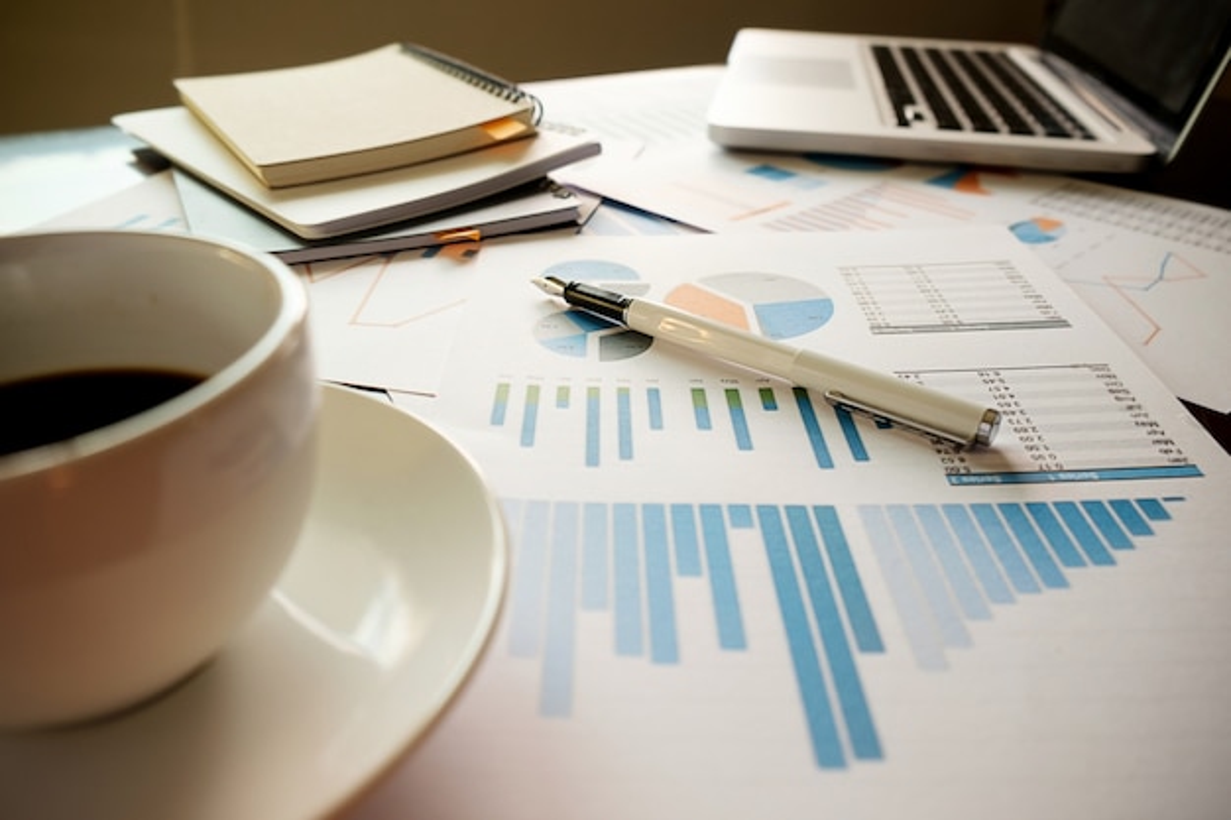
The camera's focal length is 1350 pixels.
in the picture how much farther away the spiral notebook at column 356, row 115 is than the spot at pixel column 986, row 518
The spiral notebook at column 356, row 115 is farther from the camera than the spot at pixel column 986, row 518 by 187mm.

Checking: how far is the pen from my camera right now?
The pen has a depth from the camera of 419mm.

Say the depth of the spot at pixel column 1066, row 585.
The estimated depth of the spot at pixel column 1066, row 585 from the camera is 350mm.

Distance of the spot at pixel column 201, row 598 from the lens?
The z-distance from the camera to the spot at pixel column 201, row 598 is 286mm.

Please tell me the depth of the spot at pixel column 1064, row 439 as seen from the camera.
The camera is separated from the spot at pixel column 1064, row 439 by 401mm.

